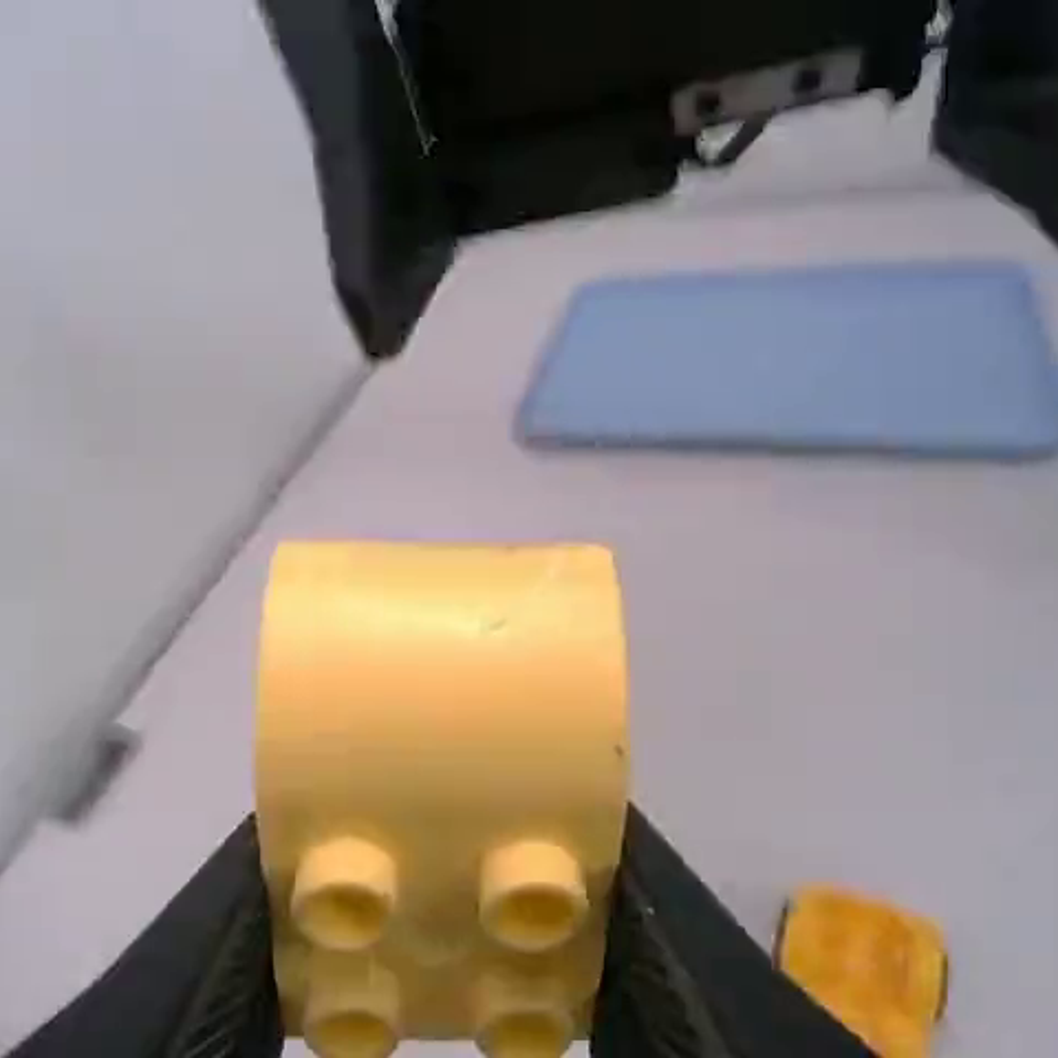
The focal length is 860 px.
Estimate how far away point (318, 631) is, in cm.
7.5
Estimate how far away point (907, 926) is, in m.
0.333
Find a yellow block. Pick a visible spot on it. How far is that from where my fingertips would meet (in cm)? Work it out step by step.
Where the fingertips would meet: pixel (442, 849), depth: about 9.5 cm
Yellow block: pixel (446, 748), depth: about 7.2 cm
Ahead = object depth - fingertip depth = 7.2 - 9.5 = -2.3 cm
Right of the fingertips: about 0.0 cm
Down from the fingertips: about -1.7 cm
Total distance = sqrt(ahead^2 + right^2 + down^2) = sqrt((-2.3)^2 + 0.0^2 + (-1.7)^2) = 2.9 cm
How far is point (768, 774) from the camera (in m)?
0.422
